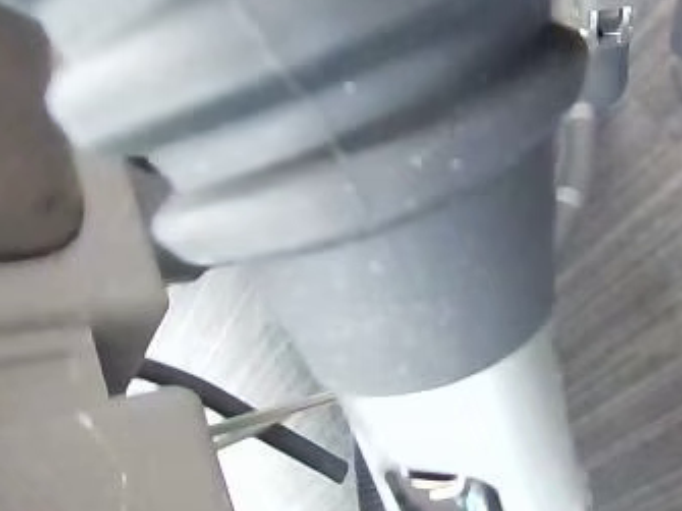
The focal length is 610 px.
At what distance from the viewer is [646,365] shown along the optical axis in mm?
610

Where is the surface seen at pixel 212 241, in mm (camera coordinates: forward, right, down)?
(79, -15, -2)

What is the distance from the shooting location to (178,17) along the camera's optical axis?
0.185 feet

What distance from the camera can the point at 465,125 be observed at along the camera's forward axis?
6.2 centimetres

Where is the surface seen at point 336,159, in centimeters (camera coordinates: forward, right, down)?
(6.5, 0.0, -1.0)

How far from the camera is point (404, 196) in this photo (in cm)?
6.9

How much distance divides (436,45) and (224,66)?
0.02m

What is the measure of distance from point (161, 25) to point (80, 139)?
0.053 ft

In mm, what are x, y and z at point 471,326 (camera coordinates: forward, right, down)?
(91, 20, 11)

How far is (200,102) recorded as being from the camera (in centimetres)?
5.8

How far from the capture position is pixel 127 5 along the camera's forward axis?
0.06 metres

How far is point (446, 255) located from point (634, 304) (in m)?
0.60

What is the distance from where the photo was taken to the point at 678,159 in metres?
0.56

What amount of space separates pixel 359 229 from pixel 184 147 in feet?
0.07

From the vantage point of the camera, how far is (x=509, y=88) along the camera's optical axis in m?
0.06

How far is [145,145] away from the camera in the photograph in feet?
0.21
